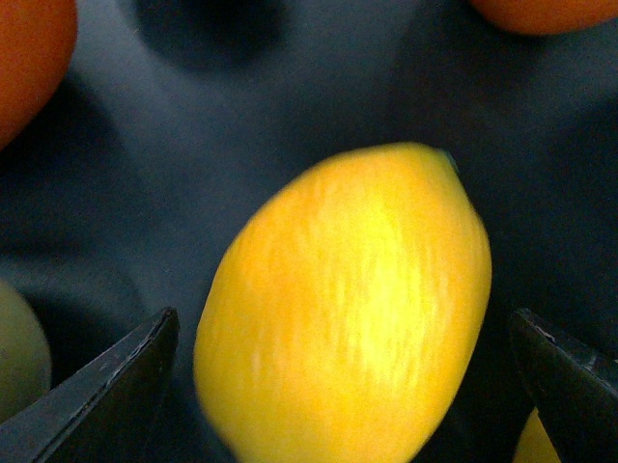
<question>What's the sideways correction so the jaws line up with the orange near (37, 28)?</question>
<answer>3.1 inches left</answer>
<question>What's the spacing between the jaw tips and the fruit near (344, 311)?</question>
<answer>1.2 inches</answer>
<question>Along the direction of approach, how far does the orange near (37, 28) lie ahead of the tips?</question>
<answer>1.5 inches</answer>
